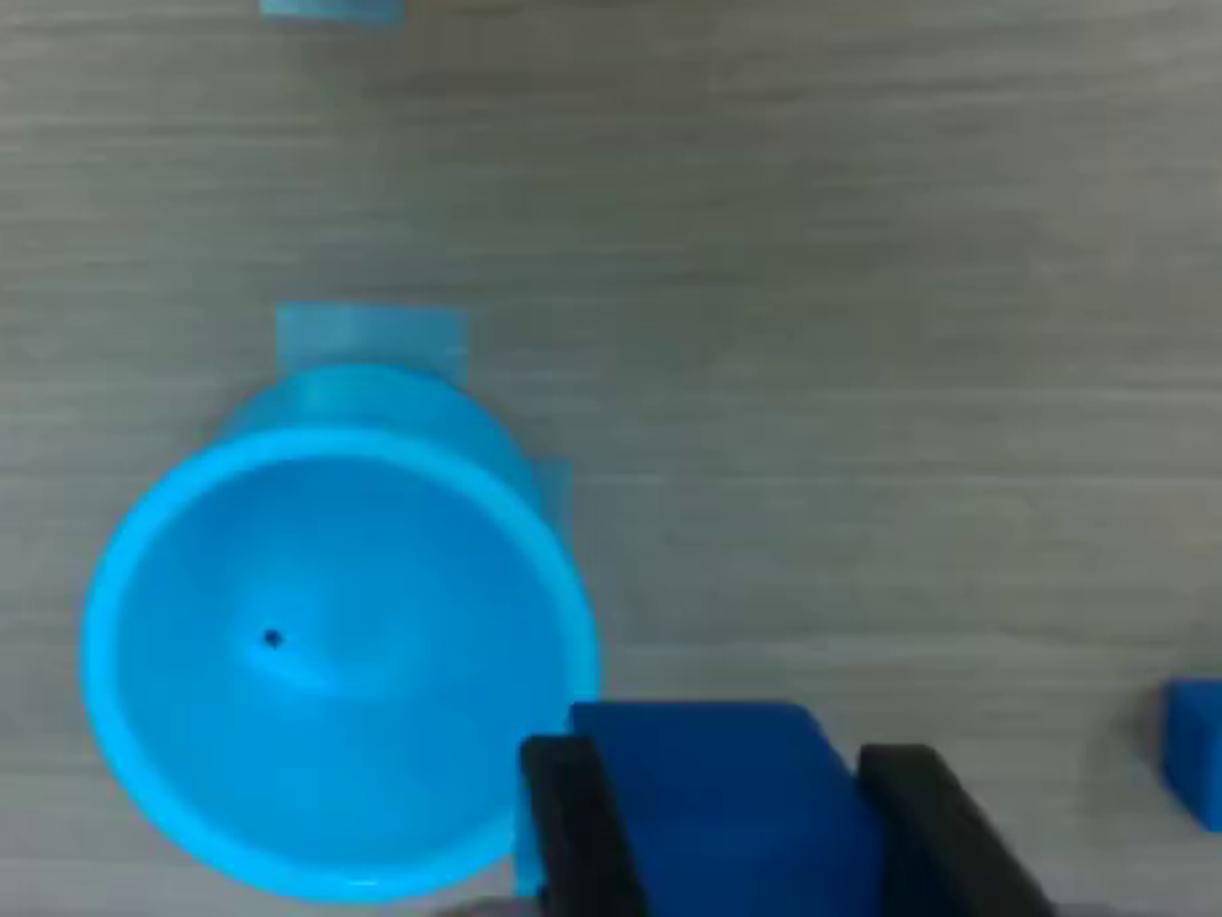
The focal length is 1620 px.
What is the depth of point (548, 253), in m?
0.368
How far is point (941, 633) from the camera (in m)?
0.383
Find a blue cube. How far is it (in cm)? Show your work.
Pixel: (1210, 716)
Opposite edges: (1208, 681), (1208, 827)
Size in the image = 827 - 681 = 146 px
Real size ≈ 3.3 cm
Depth = focal length * real size / size in the image = 1620 * 3.3 / 146 = 36.6 cm
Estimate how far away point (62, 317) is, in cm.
37.7
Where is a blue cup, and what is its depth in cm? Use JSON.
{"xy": [336, 612], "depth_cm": 38.3}
